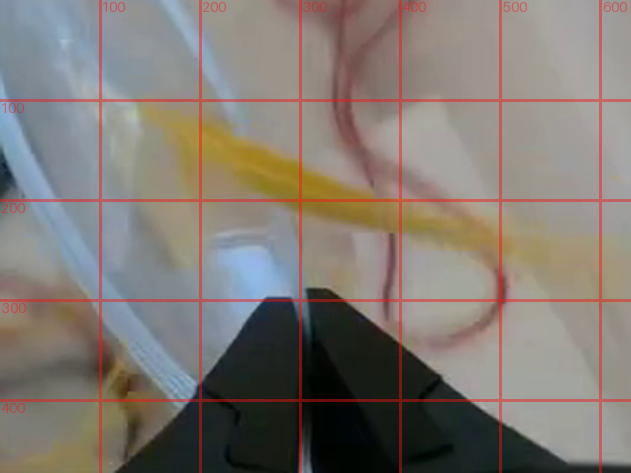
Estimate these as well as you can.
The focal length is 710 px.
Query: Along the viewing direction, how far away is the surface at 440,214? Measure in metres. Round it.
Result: 0.22
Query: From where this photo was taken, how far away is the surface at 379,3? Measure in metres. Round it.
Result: 0.23
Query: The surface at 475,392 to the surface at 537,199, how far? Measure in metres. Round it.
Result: 0.06
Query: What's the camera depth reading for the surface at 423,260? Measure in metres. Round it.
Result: 0.22
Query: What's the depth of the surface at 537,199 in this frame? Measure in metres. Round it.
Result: 0.23
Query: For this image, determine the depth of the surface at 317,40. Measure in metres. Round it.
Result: 0.23
